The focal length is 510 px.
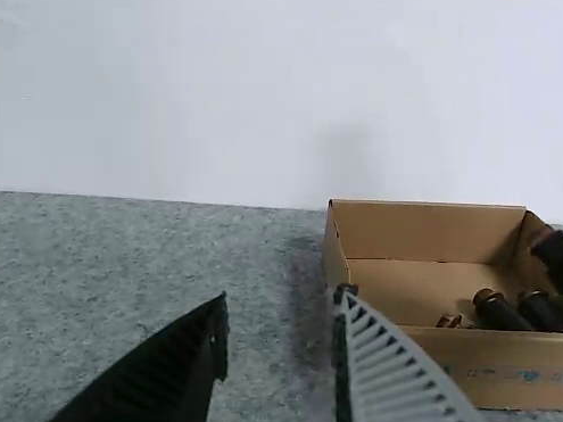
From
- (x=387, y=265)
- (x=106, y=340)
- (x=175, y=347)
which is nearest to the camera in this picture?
(x=175, y=347)

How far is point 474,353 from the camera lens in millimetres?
259

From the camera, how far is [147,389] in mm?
93

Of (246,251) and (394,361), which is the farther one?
(246,251)

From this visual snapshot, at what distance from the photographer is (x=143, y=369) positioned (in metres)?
0.099

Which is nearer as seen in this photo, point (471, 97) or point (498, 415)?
point (498, 415)

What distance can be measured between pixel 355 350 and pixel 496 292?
0.263 metres

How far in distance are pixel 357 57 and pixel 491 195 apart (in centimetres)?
17.4

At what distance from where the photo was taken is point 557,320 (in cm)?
32.6

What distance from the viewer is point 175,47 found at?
420mm

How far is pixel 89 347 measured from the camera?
0.300 m

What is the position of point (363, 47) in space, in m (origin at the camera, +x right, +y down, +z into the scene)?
(0.065, -0.130, 0.416)

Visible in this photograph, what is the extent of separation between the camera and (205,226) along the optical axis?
43.7 cm

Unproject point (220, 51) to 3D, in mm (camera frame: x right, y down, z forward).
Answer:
(-50, -129, 420)

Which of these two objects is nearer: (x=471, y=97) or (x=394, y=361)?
(x=394, y=361)

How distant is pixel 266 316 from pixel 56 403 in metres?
0.135

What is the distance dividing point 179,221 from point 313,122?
0.471 feet

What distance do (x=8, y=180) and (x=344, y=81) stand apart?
32.1cm

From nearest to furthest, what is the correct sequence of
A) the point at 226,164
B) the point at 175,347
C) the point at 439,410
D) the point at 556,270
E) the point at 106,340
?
the point at 439,410 → the point at 175,347 → the point at 556,270 → the point at 106,340 → the point at 226,164

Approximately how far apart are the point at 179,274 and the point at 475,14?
11.72 inches

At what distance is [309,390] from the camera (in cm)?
28.2

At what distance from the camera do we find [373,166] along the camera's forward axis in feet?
1.511

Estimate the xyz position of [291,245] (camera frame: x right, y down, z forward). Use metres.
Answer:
(0.008, 0.028, 0.419)
